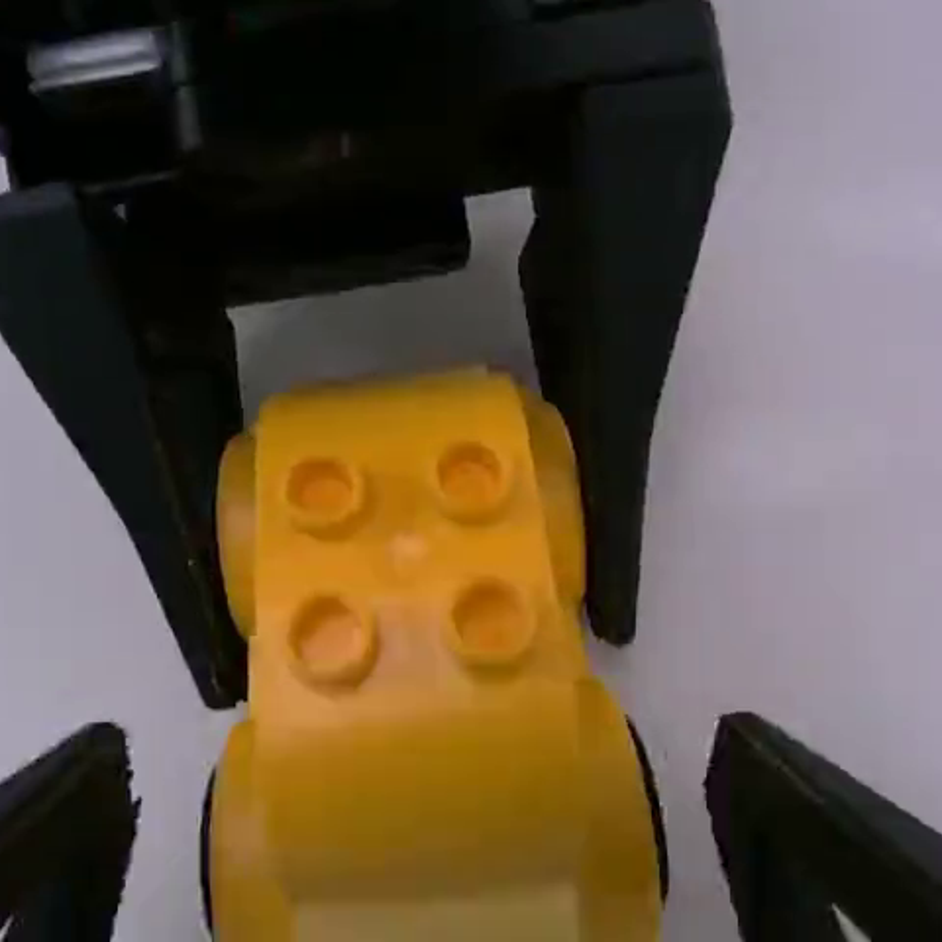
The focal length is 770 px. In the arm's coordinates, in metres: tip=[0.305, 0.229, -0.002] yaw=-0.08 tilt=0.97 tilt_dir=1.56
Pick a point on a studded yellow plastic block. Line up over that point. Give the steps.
Studded yellow plastic block: at (430, 776)
Spot straight below the gripper: (424, 762)
Error right in the image ≈ 0.002 m
Error up in the image ≈ -0.004 m
Image right, in the arm's axes = (cos(yaw), sin(yaw)) = (cos(-0.08), sin(-0.08)) = (0.997, -0.080)
Image up, in the arm's axes = (-sin(yaw), cos(yaw)) = (0.080, 0.997)
Move = error right × image right + error up × image up = 0.002 × (0.997, -0.080) + (-0.004) × (0.080, 0.997) = (0.002, -0.004) m
New position = tip + move = (0.305, 0.229) + (0.002, -0.004) = (0.307, 0.225) m
Distance to move = √(0.002² + (-0.004)²) = 0.004 m
Already lined up (within 0.02 m)? 0.004 < 0.02, so yes
